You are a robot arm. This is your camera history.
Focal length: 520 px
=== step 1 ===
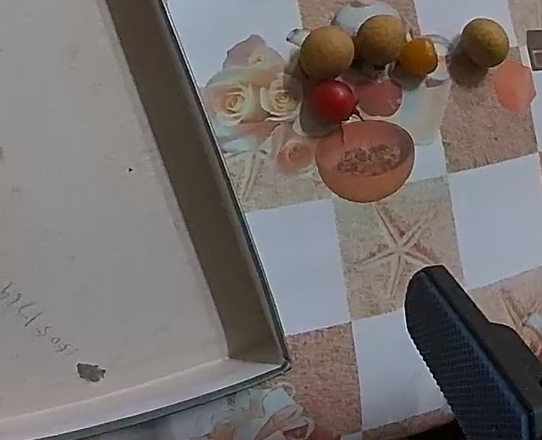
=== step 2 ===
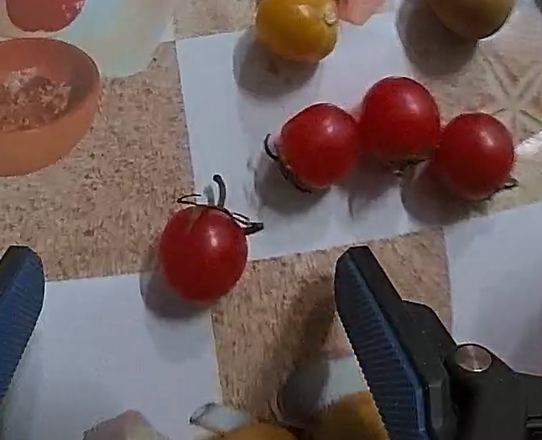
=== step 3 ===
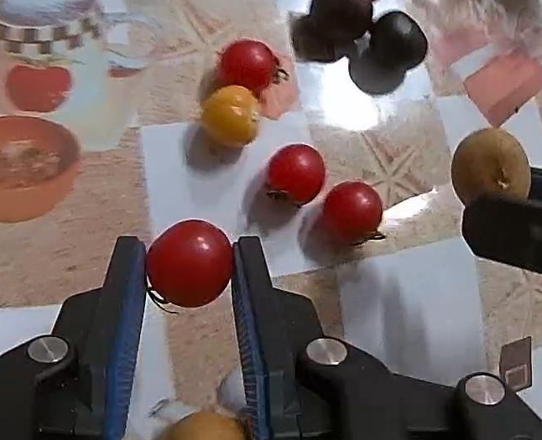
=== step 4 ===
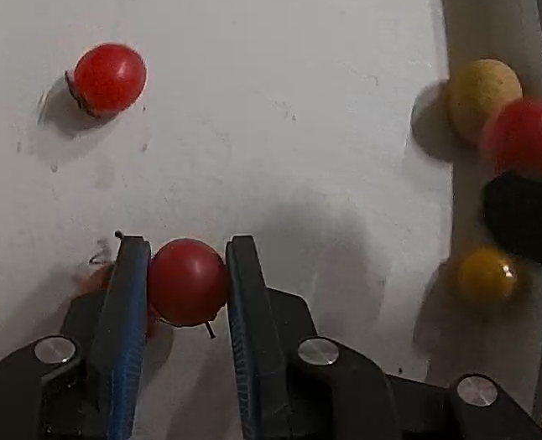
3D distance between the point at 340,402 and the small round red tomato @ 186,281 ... 4.9 cm.
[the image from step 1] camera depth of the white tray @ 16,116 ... 22.2 cm.
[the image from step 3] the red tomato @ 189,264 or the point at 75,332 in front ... The point at 75,332.
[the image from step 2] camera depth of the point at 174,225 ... 12.1 cm.
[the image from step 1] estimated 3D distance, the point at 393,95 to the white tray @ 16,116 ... 18.9 cm.
